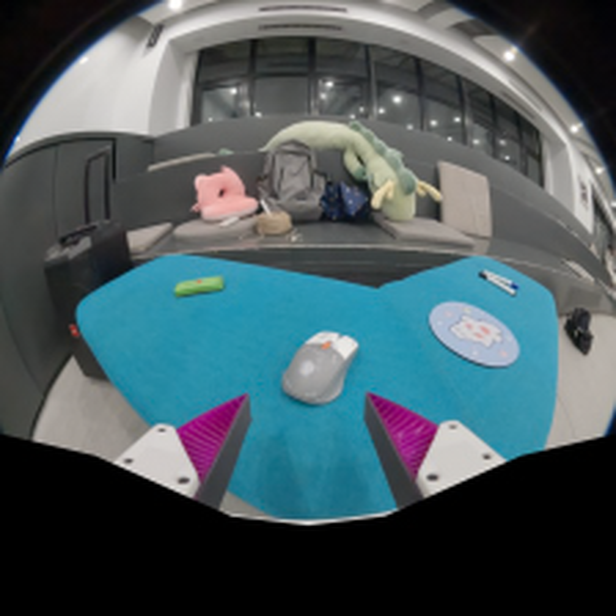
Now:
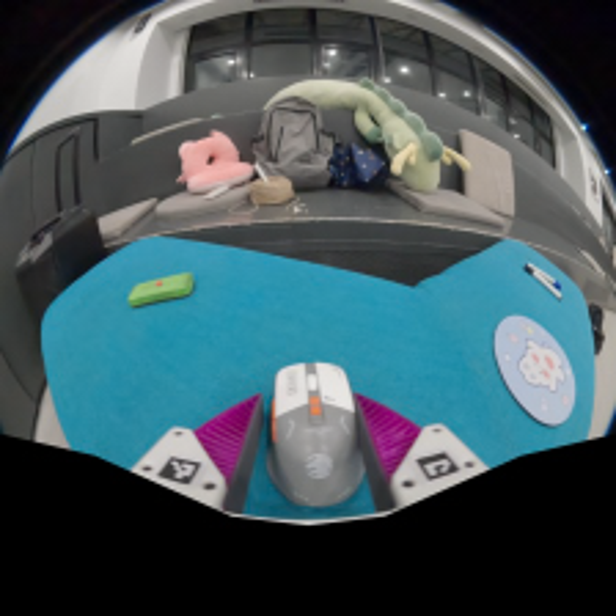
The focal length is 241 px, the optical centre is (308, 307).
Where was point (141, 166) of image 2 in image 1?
[157, 192]
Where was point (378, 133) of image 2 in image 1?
[362, 172]
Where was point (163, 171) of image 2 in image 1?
[178, 199]
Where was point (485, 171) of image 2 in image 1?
[461, 198]
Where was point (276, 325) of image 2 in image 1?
[282, 305]
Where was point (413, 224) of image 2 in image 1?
[387, 248]
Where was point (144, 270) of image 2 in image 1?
[179, 276]
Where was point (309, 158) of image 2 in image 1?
[304, 196]
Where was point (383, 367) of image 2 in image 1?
[347, 324]
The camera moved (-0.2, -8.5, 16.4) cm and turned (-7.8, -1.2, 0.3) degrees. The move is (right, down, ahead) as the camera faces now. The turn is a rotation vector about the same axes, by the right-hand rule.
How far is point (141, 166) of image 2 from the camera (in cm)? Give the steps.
Same point in image 1: (157, 192)
Lens distortion: too large to triangulate
Depth ~ 86.1 cm
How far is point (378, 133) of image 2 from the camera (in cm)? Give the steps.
Same point in image 1: (362, 172)
Lens distortion: too large to triangulate
Depth ~ 80.6 cm
